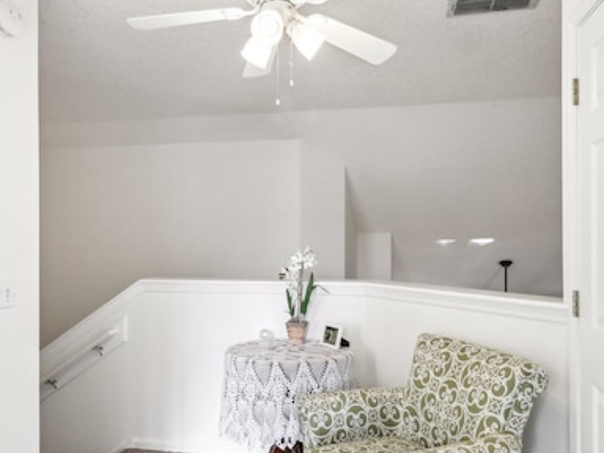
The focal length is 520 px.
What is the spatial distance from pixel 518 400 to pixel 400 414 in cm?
59

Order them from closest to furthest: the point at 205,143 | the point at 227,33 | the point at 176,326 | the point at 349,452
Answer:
1. the point at 349,452
2. the point at 227,33
3. the point at 176,326
4. the point at 205,143

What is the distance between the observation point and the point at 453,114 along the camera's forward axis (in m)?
3.86

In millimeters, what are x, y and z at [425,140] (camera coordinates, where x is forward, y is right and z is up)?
(4078, 962, 667)

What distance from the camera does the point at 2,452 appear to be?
6.13ft

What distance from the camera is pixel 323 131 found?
13.5 feet

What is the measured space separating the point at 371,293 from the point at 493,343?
3.08 feet

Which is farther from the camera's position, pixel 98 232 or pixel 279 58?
pixel 98 232

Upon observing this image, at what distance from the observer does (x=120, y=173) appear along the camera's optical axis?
446cm

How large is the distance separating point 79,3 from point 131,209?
230cm

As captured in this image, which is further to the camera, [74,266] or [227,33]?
[74,266]

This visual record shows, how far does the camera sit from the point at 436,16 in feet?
8.26

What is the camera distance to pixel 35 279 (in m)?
2.07

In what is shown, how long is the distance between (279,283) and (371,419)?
114cm

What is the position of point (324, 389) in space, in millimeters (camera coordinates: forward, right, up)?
(2302, 101, -730)

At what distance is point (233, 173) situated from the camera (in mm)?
4325

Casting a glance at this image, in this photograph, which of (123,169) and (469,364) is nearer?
(469,364)

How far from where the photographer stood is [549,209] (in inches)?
181

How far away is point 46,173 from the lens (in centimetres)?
455

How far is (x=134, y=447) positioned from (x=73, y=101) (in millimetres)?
2408

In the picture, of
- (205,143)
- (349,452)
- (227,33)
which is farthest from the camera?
(205,143)

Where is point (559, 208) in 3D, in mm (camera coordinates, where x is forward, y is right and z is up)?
(4581, 2253, 155)

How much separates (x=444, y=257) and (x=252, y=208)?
2.22 metres
